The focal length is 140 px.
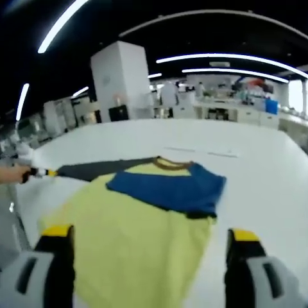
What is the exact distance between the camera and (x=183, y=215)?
0.236m

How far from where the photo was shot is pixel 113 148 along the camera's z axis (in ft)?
2.160

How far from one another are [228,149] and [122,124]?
99.9 cm

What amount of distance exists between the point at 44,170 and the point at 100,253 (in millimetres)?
426

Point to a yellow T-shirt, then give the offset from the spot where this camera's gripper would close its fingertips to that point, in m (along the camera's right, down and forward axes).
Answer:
(129,250), offset (-0.045, 0.093, 0.058)

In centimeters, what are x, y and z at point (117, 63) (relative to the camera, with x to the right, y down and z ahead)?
(-72.0, -192.1, 228.4)

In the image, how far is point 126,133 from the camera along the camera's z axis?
888mm

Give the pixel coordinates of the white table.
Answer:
[271, 173]

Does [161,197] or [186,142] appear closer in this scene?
[161,197]

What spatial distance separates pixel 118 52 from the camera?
2160 mm

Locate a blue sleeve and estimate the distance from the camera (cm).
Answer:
(171, 189), 31.2 cm

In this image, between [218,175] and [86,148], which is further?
[86,148]

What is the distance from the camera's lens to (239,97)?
4.353 m

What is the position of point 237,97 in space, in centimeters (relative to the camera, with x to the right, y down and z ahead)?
(338.8, -236.6, 442.6)

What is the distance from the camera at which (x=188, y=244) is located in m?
0.179

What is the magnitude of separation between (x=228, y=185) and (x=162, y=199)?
0.176m

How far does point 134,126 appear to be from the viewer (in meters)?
1.060

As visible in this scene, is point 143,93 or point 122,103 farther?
point 143,93

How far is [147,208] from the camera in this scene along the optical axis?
27.0 cm

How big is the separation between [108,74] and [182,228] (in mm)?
3120
